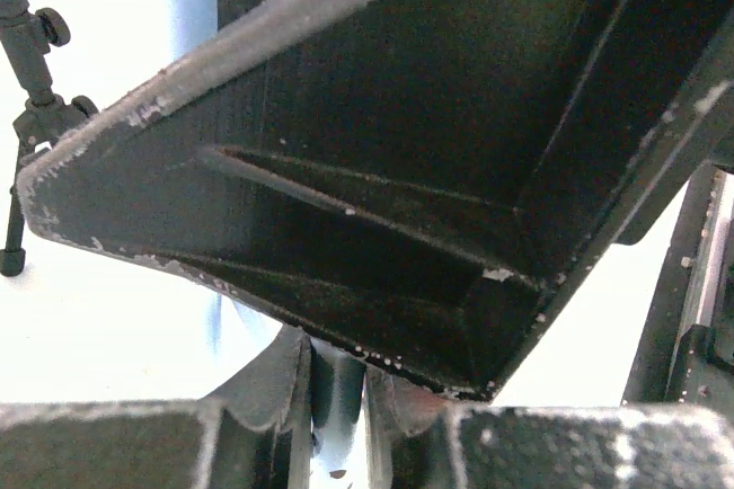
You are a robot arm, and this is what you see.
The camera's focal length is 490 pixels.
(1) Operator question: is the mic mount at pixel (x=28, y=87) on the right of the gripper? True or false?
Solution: false
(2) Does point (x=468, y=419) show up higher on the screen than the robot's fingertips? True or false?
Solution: false
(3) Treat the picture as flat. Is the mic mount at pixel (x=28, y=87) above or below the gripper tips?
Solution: above
